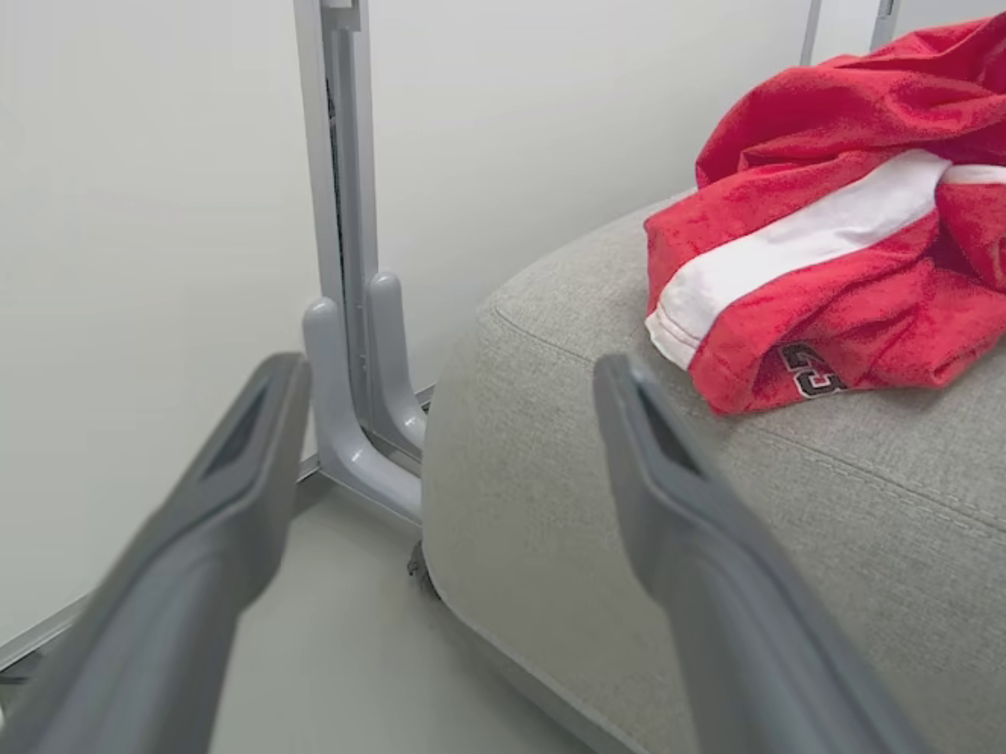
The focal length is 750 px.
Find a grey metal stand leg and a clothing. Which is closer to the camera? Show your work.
Grey metal stand leg: pixel (357, 464), depth ≈ 74.1 cm
Clothing: pixel (891, 228), depth ≈ 33.6 cm
Comparison: 33.6 < 74.1
Closer to the camera: clothing
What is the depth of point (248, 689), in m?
0.60
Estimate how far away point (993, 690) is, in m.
0.28
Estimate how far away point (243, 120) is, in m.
0.57
